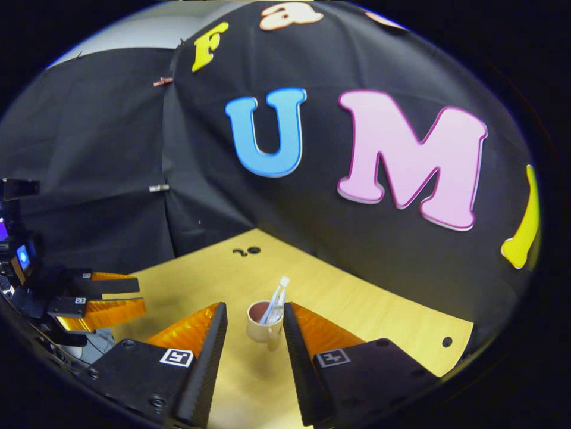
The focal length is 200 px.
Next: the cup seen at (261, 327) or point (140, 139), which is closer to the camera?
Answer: The cup seen at (261, 327)
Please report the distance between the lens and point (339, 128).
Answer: Approx. 40.3 cm
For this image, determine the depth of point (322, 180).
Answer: Approx. 50.3 cm
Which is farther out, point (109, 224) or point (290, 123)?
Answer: Point (109, 224)
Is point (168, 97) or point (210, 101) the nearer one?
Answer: Point (210, 101)
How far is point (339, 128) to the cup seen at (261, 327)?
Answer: Approx. 52.0 cm
